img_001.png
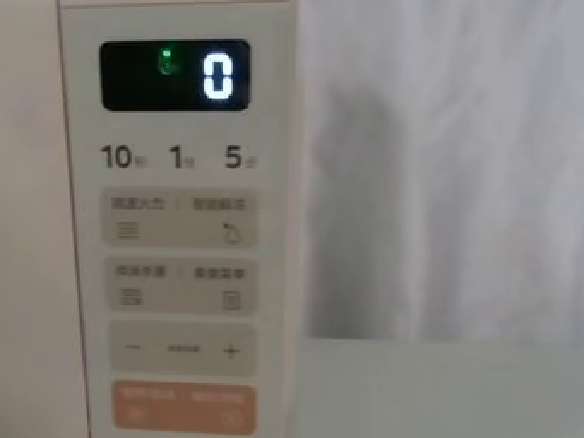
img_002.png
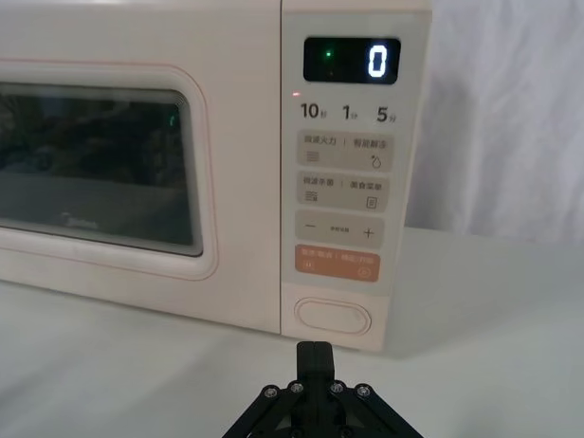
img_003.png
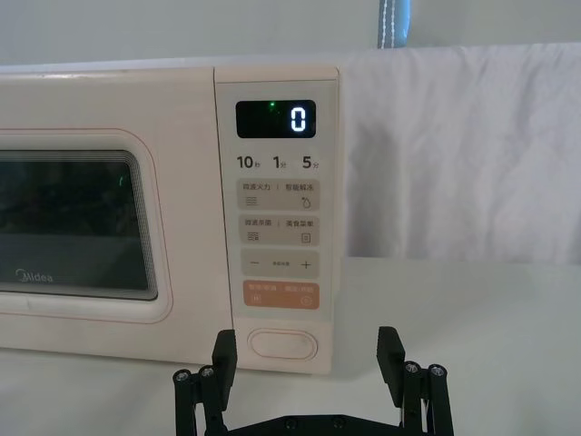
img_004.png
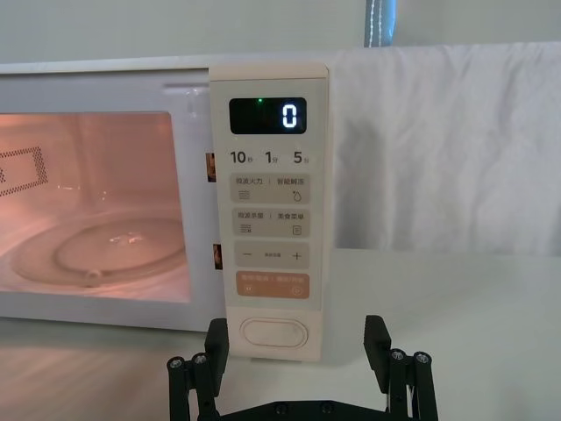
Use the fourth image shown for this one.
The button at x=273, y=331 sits 29.5 cm from the camera.
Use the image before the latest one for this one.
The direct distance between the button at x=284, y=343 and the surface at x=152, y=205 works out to 15.2 cm.
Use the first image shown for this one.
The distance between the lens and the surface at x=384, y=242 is 63.4 cm.
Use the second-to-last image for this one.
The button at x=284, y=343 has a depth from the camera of 29.5 cm.
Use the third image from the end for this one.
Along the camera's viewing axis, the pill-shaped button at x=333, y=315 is 28.3 cm out.
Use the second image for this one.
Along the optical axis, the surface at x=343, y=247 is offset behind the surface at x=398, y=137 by 3.8 cm.
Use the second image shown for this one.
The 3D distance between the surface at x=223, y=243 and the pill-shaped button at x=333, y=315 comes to 10.0 cm.
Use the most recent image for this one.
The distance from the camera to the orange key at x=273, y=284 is 28.0 cm.
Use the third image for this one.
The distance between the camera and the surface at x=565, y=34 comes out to 61.1 cm.
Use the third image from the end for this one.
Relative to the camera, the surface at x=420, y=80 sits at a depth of 20.4 cm.
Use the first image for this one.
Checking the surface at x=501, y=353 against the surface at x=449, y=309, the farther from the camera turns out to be the surface at x=449, y=309.
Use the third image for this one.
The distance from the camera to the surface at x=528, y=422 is 27.2 cm.
